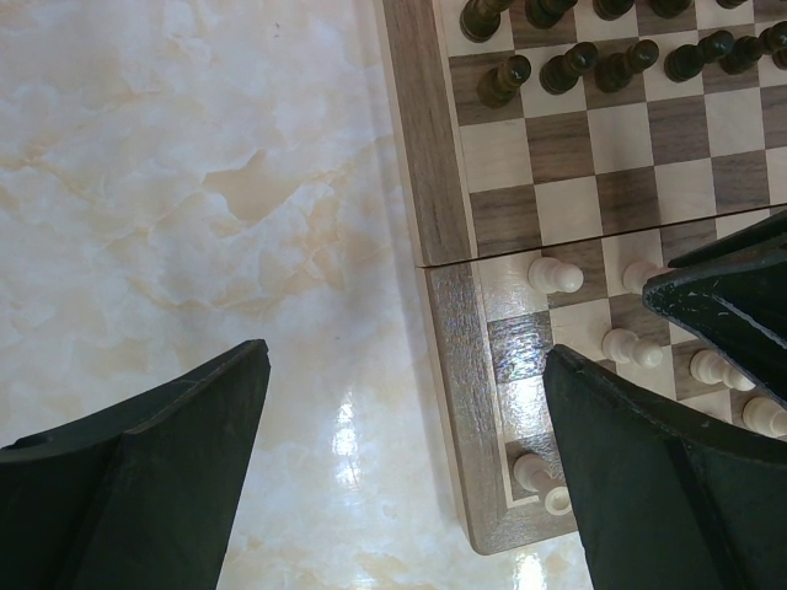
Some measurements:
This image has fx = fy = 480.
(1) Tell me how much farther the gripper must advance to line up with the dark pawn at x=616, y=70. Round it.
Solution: Roughly 13 centimetres ahead of the tips.
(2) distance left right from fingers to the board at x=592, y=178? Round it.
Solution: Maybe 9 centimetres to the right.
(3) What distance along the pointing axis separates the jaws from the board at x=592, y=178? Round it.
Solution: 10 centimetres.
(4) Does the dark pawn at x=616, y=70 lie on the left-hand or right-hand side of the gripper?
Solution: right
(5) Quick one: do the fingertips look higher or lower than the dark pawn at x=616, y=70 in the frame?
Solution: The fingertips are lower in the frame.
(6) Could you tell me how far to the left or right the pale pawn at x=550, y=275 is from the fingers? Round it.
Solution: 6 centimetres to the right to line up with the pale pawn at x=550, y=275.
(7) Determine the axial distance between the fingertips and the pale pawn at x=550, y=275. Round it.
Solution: About 6 centimetres, forward only.
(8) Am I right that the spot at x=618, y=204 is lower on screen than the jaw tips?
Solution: No.
